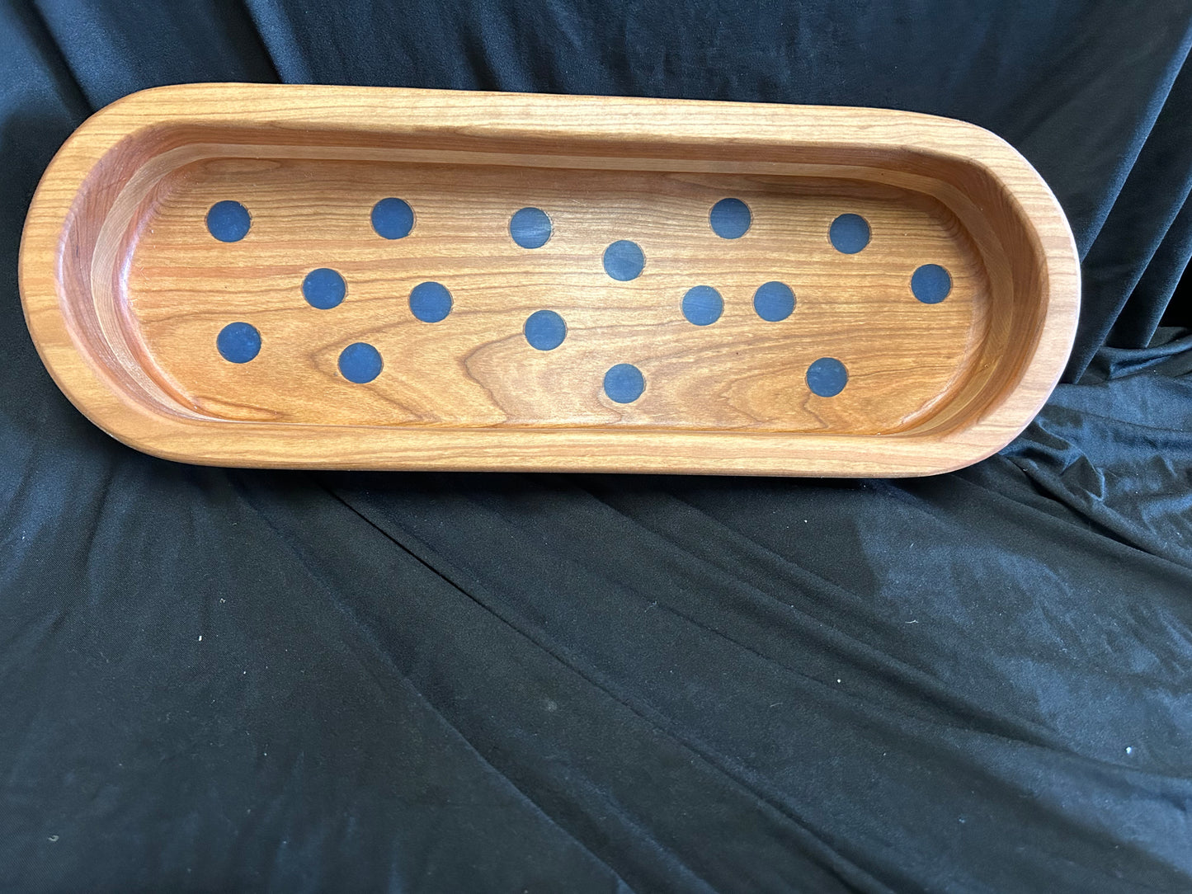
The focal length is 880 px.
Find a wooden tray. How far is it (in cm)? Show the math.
Position in the image: (543, 285)
Edge pixels: (21, 264), (1071, 299)
Size in the image = sqrt((1071 - 21)**2 + (299 - 264)**2) = 1051 px
Real size ~ 51.0 cm
Depth = focal length * real size / size in the image = 880 * 51.0 / 1051 = 42.7 cm
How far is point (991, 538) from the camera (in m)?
0.425
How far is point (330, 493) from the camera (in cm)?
41.9
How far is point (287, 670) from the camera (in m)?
0.370
